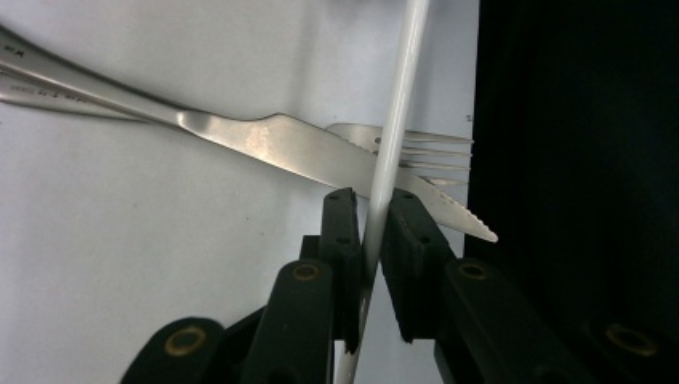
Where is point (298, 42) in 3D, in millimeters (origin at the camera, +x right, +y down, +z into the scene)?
(-17, -65, 151)

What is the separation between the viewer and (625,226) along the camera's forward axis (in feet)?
0.55

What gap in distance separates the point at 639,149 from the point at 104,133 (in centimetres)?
24.6

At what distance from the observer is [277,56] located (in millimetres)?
150

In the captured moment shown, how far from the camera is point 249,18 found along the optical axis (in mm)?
149

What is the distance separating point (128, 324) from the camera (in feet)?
0.47

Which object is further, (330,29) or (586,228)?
(586,228)

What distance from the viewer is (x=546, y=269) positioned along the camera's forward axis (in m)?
0.18

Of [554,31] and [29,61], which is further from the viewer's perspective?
[554,31]

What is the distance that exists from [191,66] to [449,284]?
136 mm

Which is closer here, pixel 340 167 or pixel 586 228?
pixel 340 167

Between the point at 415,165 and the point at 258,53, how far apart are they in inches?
3.24

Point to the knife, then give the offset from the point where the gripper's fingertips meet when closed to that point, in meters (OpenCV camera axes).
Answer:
(321,156), offset (-0.017, -0.020, 0.021)

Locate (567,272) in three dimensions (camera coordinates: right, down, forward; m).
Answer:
(0.118, 0.042, 0.176)

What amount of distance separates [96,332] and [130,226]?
4.5 cm

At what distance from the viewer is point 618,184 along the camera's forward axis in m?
0.17

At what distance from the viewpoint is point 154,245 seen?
0.474 ft

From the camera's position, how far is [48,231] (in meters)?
0.14
